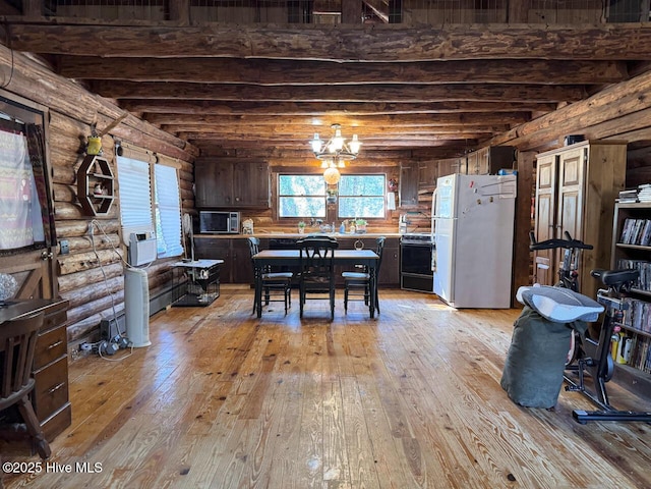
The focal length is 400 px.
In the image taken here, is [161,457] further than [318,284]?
No

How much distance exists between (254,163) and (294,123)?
192 cm

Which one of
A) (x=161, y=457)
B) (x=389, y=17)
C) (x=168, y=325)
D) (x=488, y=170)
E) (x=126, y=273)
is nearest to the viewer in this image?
(x=161, y=457)

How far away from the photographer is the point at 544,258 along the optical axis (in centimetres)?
424

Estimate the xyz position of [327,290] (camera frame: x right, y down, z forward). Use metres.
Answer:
(0.02, 0.57, 4.86)

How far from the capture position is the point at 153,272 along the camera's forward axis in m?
5.12

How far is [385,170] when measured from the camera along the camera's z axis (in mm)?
7305

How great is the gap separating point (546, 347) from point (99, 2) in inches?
160

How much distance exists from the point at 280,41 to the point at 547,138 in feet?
11.5

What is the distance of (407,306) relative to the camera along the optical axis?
549cm

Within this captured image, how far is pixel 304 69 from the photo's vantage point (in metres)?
3.48

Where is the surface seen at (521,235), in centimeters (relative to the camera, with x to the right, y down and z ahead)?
(267, -12, 538)

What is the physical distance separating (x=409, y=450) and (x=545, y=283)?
287 centimetres

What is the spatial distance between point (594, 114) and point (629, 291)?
6.00 ft

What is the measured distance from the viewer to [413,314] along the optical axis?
16.5ft

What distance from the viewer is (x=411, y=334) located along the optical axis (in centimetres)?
416

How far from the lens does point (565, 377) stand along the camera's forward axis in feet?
9.68

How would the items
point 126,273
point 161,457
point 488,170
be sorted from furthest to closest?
1. point 488,170
2. point 126,273
3. point 161,457

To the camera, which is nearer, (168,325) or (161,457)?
(161,457)

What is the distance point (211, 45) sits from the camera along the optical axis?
2.88 m

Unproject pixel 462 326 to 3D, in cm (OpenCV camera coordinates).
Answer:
(156, 93, 451)

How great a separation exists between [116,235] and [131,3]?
7.48 ft

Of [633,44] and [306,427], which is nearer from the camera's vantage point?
[306,427]
